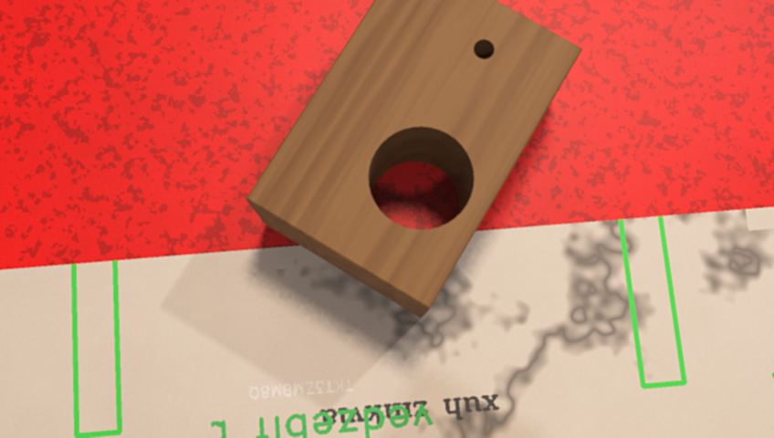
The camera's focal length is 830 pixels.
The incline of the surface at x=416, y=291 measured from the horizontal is 0°.
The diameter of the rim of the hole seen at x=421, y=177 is 3.1 centimeters.
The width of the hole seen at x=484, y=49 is 0.6 centimeters.
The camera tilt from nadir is 10°.
